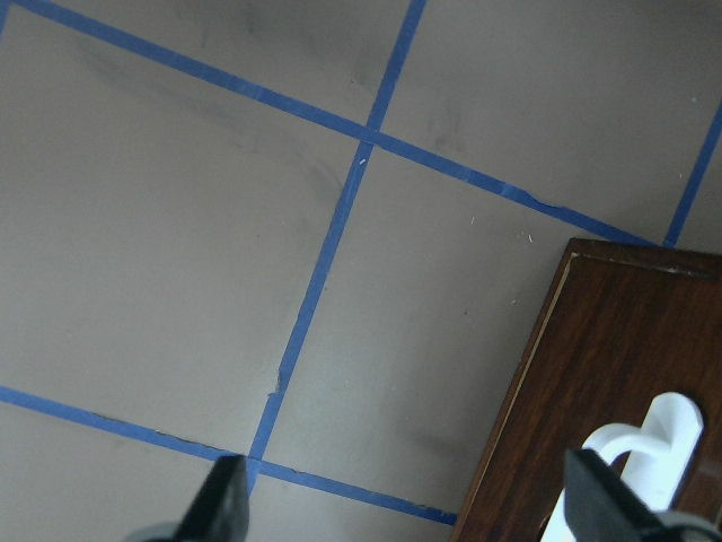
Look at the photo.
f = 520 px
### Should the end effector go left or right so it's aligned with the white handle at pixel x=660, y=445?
right

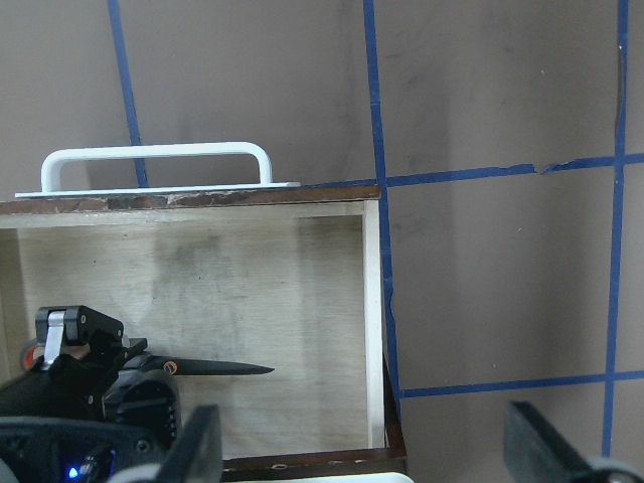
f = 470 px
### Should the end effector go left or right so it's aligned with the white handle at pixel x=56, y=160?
left

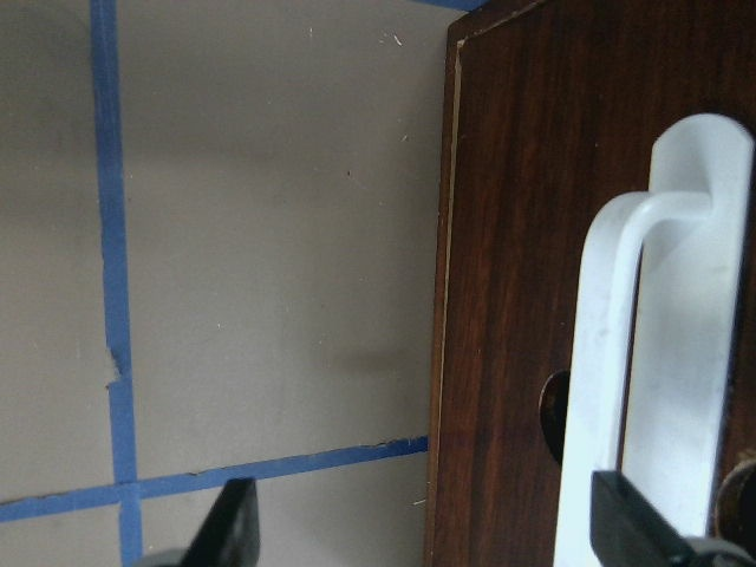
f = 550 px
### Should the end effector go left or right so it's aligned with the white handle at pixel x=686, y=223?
right

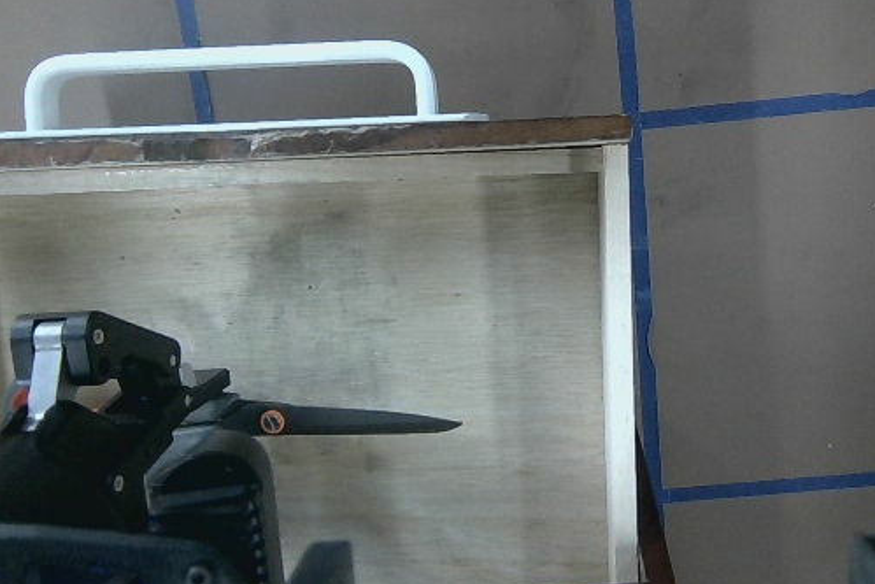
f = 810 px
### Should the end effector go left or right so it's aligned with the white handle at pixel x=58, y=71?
left

